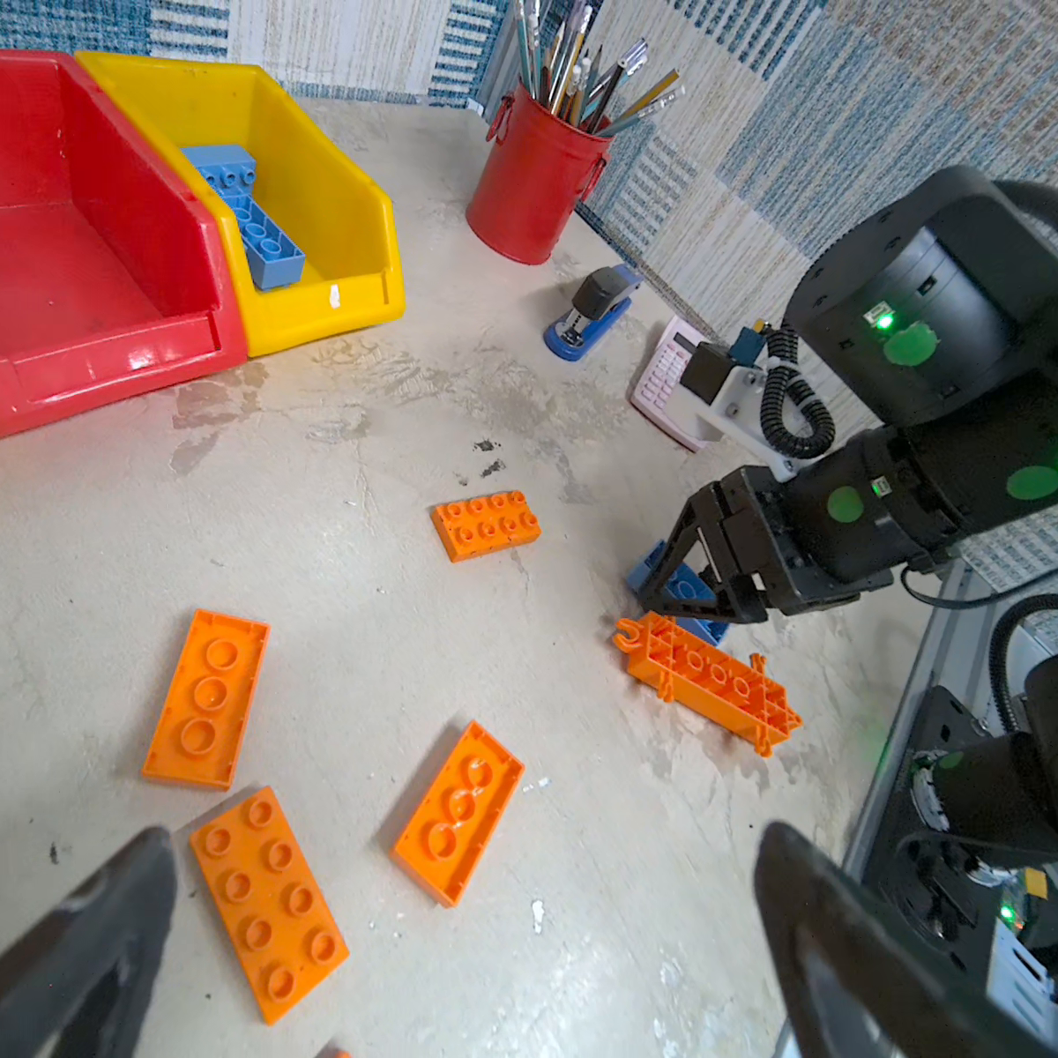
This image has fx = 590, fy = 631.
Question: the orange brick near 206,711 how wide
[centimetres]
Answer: 3.2 centimetres

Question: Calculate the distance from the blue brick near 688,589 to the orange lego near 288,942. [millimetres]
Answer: 272 millimetres

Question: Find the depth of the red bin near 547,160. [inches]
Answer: 19.5 inches

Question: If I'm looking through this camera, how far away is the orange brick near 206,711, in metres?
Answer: 0.236 metres

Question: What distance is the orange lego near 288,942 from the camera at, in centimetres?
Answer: 20.8 centimetres

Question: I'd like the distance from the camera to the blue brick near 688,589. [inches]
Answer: 14.4 inches

